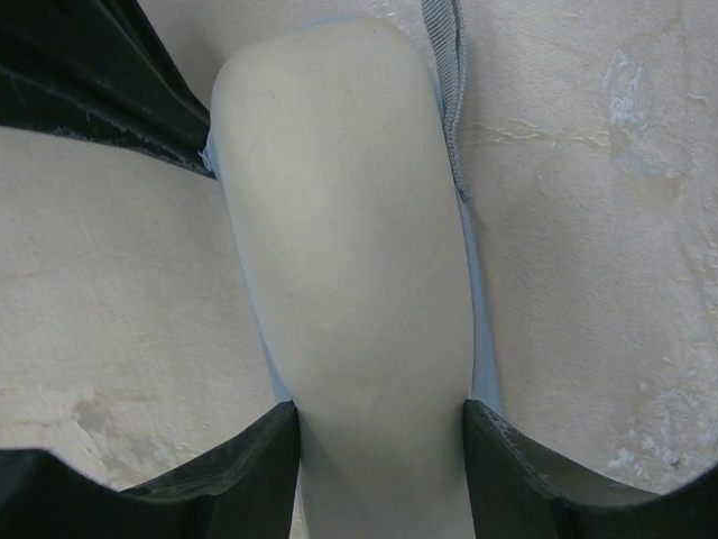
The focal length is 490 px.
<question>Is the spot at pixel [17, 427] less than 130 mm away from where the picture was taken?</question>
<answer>no</answer>
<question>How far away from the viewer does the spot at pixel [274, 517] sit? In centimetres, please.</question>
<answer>roughly 10.6 cm</answer>
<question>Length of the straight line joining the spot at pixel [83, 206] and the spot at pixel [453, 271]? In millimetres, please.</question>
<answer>roughly 169 mm</answer>
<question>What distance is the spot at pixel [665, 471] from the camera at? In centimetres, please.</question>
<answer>roughly 16.7 cm</answer>
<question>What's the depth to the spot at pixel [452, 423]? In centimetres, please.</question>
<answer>roughly 13.4 cm</answer>
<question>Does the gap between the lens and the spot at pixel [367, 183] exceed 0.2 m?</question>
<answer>no</answer>
